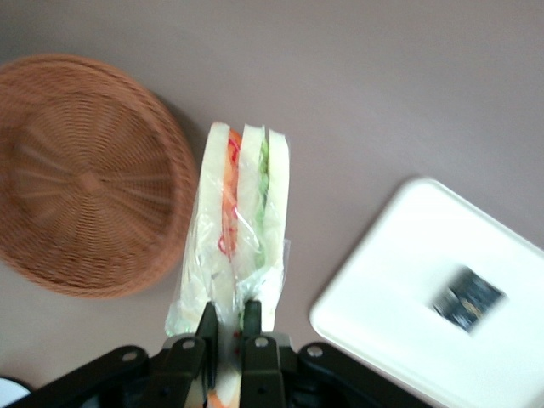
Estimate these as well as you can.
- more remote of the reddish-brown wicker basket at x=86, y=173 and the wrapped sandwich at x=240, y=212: The reddish-brown wicker basket
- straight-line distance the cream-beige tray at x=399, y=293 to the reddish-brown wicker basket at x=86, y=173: 45.6 centimeters
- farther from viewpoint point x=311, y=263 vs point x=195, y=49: Point x=311, y=263
